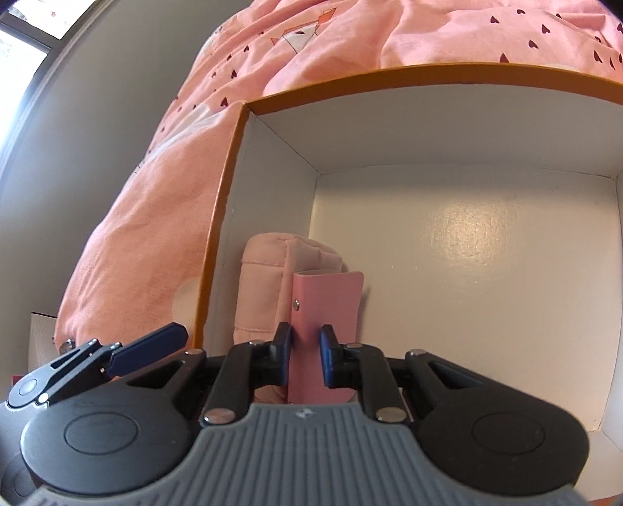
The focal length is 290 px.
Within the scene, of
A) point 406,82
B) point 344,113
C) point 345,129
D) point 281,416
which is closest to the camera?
point 281,416

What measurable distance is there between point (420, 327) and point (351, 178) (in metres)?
0.14

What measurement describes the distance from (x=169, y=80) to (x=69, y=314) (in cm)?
131.2

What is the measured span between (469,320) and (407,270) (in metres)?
0.06

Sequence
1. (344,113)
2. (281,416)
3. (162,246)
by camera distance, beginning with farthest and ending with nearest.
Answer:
(162,246) > (344,113) > (281,416)

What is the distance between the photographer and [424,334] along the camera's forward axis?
0.674 ft

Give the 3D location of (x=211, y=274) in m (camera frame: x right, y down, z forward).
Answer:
(-0.060, 0.007, 0.176)

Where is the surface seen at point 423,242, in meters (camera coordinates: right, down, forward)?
(0.092, -0.016, 0.219)

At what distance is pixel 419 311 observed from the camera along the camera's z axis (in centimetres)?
21.1

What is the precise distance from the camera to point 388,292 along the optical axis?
226 millimetres

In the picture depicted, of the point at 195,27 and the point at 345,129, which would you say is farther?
the point at 195,27

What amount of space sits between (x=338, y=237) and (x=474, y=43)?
235mm

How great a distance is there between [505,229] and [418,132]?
0.325 ft

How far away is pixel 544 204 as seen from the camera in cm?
16.9

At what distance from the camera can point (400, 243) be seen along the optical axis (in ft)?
0.75

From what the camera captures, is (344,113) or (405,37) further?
(405,37)

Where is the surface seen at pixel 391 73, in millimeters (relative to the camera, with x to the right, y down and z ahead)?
(45, -101, 127)

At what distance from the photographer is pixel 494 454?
0.04 meters

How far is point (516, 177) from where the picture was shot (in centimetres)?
18.3

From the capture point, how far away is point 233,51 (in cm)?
37.2

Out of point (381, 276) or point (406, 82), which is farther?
point (381, 276)

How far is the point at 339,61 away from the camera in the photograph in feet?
0.83

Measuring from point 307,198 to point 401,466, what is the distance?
0.25m
